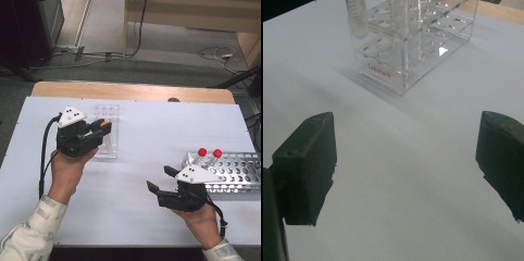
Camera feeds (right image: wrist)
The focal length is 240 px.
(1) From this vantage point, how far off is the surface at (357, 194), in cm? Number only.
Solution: 20.1
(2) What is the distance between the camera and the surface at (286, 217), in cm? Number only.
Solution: 7.4
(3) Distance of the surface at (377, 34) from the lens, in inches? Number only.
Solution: 9.7
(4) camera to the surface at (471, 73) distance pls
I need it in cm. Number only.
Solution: 30.0
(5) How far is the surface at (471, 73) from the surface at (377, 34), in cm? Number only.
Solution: 13.0
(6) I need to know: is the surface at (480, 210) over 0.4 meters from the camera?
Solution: no
